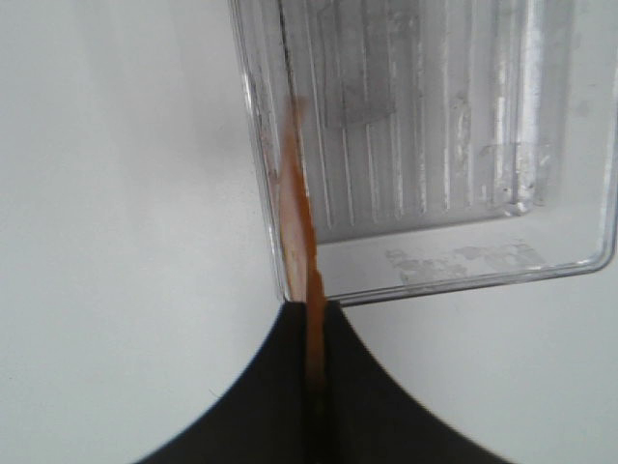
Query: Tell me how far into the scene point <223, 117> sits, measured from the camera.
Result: 20.9 cm
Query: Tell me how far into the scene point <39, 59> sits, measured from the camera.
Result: 19.6 cm
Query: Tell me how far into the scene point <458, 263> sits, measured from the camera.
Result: 20.3 cm
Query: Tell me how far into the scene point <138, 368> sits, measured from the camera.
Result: 24.7 cm
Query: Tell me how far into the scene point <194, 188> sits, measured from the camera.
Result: 21.9 cm
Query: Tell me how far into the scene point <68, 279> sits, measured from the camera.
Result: 22.9 cm
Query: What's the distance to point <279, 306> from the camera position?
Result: 24.2 cm
